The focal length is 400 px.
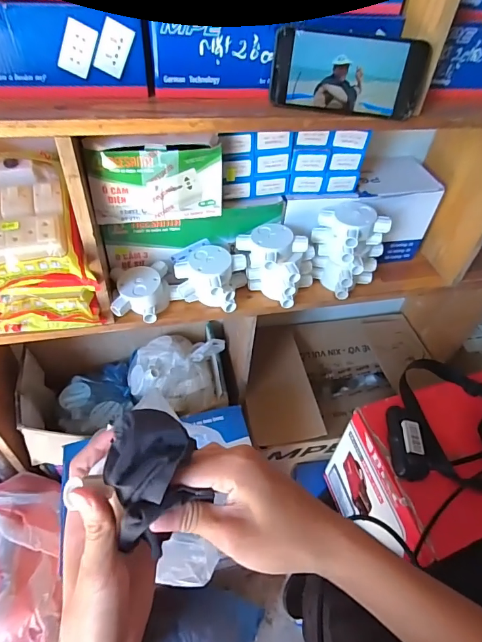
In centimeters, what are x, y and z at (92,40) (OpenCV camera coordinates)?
(-15.2, -28.9, 41.2)

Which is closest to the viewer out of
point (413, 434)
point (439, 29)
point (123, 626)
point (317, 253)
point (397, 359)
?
point (123, 626)

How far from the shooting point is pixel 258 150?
55.8 cm

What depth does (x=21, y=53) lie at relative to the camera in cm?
40.7

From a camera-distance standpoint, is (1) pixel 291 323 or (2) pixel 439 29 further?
(1) pixel 291 323

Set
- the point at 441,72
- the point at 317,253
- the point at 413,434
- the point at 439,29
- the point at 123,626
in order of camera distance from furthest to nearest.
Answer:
the point at 317,253 > the point at 413,434 > the point at 441,72 > the point at 439,29 > the point at 123,626

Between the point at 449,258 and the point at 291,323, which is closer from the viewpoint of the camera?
the point at 449,258

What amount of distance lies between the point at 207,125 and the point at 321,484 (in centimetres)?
71.2

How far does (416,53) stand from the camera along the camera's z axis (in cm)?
43.1

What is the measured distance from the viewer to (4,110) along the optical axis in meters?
0.417

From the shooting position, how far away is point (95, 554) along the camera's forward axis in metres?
0.259

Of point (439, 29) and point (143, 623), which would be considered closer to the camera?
point (143, 623)

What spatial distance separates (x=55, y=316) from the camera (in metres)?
0.559

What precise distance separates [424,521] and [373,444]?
11.7 cm

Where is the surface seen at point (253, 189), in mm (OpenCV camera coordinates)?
(18, -198, 603)

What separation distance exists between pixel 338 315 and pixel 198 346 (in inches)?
15.34

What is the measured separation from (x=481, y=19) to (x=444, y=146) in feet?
0.863

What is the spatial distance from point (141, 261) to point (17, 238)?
190 millimetres

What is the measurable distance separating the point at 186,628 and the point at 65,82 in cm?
89.9

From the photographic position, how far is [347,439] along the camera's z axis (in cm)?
69.8

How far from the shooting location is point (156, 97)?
464 millimetres

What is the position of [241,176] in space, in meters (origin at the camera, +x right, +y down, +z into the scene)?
(0.001, -0.211, 0.586)

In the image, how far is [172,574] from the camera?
0.509 metres
